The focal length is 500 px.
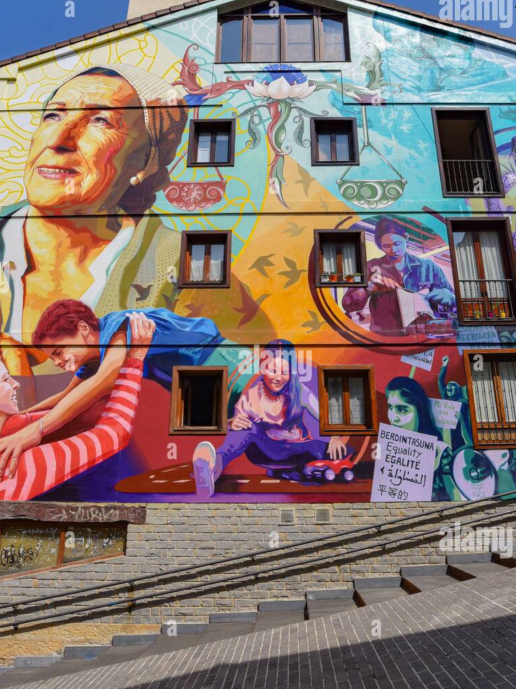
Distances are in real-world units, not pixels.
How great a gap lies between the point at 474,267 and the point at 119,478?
928 centimetres

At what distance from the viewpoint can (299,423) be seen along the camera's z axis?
10330 mm

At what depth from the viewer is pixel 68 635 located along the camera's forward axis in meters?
8.82

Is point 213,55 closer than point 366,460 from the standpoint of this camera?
No

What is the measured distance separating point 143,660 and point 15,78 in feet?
47.8

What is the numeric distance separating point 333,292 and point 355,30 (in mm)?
8196

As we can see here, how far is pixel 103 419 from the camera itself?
34.7ft

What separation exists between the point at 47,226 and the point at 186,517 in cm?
764

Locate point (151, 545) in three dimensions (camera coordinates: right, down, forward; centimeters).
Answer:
(-206, 390, 950)

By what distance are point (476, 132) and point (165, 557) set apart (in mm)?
13020

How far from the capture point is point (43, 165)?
13.2m

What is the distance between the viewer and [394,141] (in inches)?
513

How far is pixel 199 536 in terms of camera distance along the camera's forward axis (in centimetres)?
955

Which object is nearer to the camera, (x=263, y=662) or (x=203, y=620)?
(x=263, y=662)

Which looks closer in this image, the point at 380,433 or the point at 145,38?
the point at 380,433

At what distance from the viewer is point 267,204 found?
12.4 metres

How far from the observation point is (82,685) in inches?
227

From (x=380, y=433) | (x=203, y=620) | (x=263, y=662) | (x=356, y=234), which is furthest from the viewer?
(x=356, y=234)

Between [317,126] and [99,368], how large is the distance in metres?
8.22

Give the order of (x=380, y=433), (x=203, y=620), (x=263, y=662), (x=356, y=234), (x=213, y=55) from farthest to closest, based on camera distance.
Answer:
(x=213, y=55), (x=356, y=234), (x=380, y=433), (x=203, y=620), (x=263, y=662)

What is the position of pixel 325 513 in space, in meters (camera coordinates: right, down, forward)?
(1.34, 3.35, 9.62)

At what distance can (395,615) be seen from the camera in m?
5.80

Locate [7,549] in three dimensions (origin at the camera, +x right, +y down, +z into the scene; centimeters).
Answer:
(-487, 401, 962)
